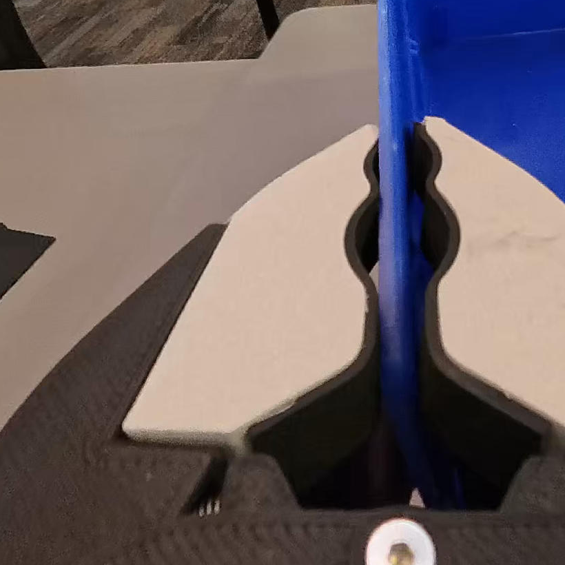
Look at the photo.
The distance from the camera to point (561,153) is 22.5 cm.
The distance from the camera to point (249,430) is 7.0 cm.
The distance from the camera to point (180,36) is 231.1 cm.
